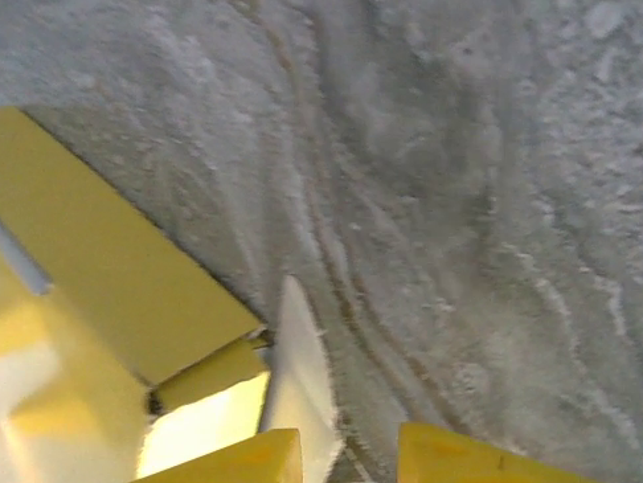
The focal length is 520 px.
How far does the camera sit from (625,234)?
66mm

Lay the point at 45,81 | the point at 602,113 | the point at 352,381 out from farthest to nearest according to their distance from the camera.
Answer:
the point at 45,81 → the point at 352,381 → the point at 602,113

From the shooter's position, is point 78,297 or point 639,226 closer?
point 639,226

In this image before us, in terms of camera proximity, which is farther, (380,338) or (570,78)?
(380,338)

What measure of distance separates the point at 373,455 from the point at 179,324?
0.170 feet

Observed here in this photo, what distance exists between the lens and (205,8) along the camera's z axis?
10.8 cm

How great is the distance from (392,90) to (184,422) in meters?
0.078

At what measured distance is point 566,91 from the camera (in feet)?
0.218

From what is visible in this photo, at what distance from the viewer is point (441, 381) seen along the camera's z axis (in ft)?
0.307

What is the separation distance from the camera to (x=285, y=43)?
0.096m

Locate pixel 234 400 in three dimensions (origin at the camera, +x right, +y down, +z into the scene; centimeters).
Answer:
(-1.9, 3.6, 11.5)

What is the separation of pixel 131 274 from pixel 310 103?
6.2 centimetres

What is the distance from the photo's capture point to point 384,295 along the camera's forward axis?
3.83 inches

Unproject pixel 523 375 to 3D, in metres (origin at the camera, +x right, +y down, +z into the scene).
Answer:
(0.033, 0.022, 0.082)

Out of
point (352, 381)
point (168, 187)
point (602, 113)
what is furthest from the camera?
point (168, 187)

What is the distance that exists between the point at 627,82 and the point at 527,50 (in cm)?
1.4

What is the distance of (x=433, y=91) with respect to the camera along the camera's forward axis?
7.9 centimetres

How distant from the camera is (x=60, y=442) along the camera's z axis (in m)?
0.149

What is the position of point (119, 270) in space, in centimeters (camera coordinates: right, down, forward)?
(-4.8, 0.7, 12.5)

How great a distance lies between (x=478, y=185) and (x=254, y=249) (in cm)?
5.8

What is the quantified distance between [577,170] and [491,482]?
4.4cm

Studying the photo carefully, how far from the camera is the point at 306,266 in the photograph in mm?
109

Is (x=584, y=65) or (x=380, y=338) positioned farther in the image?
(x=380, y=338)
